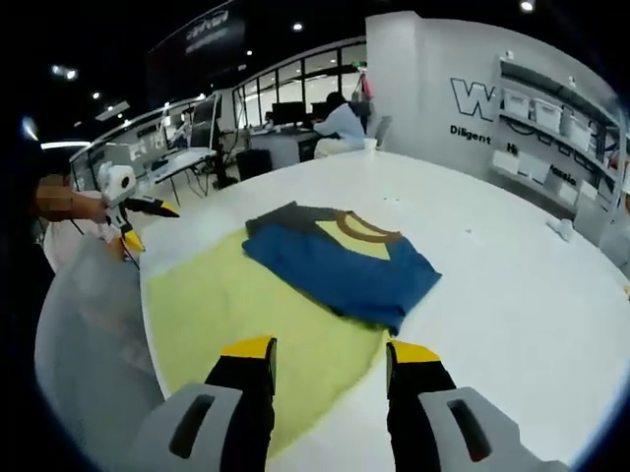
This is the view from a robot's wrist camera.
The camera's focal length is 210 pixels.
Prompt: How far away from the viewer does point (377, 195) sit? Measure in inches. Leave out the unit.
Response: 21.3

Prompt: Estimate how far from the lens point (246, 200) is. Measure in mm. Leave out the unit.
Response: 550

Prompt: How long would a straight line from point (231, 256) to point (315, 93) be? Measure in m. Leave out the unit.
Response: 4.420

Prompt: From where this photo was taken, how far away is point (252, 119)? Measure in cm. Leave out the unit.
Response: 493.7

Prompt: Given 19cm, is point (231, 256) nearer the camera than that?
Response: Nope.

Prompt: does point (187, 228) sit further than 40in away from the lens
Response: Nope.

